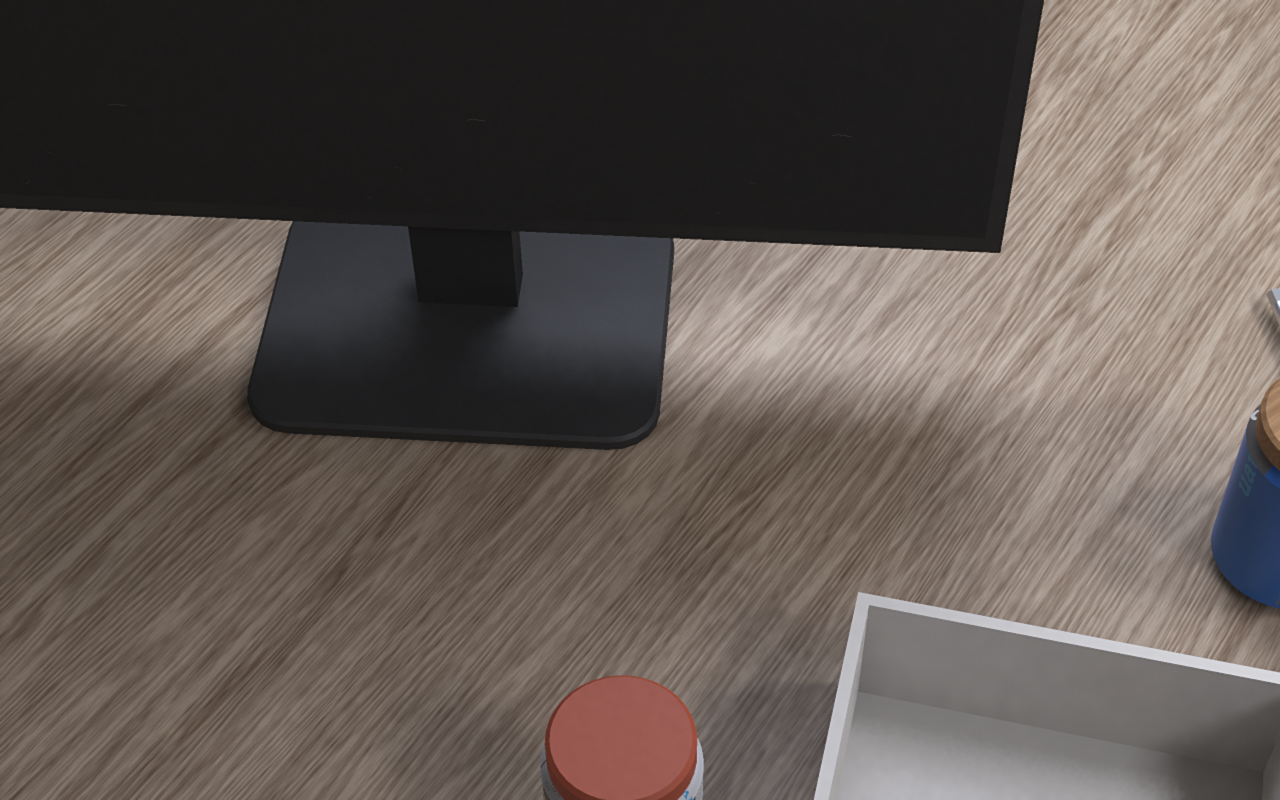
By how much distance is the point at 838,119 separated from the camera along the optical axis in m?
0.992

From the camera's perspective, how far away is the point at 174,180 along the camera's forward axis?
105.8 centimetres

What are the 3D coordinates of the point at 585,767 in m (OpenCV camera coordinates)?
(-0.021, 0.144, 0.804)

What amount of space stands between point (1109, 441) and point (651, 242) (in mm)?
276

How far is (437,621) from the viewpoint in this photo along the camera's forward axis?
3.300 feet

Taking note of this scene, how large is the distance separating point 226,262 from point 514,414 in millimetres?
209

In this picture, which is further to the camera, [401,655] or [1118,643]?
[401,655]

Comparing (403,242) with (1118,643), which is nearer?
(1118,643)

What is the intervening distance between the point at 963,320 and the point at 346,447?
0.343m

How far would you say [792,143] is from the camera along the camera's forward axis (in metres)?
1.006

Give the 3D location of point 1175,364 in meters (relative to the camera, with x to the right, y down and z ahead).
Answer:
(0.289, -0.019, 1.107)

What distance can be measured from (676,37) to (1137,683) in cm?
36.2

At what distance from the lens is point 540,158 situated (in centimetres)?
102.7

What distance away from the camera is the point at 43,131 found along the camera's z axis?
1.038 metres

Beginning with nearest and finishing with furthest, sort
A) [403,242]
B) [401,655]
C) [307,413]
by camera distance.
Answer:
[401,655]
[307,413]
[403,242]

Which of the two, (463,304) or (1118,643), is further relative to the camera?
(463,304)

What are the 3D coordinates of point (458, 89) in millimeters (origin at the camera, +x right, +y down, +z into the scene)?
(-88, -151, 996)

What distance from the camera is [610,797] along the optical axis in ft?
2.610

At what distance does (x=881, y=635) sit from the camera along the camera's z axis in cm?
93.4

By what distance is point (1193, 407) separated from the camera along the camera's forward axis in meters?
1.088

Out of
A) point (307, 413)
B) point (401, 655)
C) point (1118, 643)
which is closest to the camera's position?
point (1118, 643)

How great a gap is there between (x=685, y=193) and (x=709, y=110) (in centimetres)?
5.7

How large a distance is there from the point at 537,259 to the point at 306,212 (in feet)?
0.469
